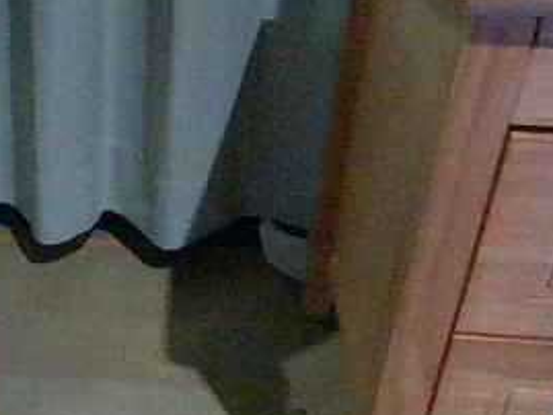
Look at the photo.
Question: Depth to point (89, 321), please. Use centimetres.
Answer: 93.5 centimetres

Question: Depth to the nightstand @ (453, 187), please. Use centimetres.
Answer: 49.7 centimetres

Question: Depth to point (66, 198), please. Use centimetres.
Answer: 101.1 centimetres

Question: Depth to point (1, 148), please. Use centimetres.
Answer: 98.8 centimetres

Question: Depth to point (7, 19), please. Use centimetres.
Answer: 90.6 centimetres

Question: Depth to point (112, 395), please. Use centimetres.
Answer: 82.5 centimetres

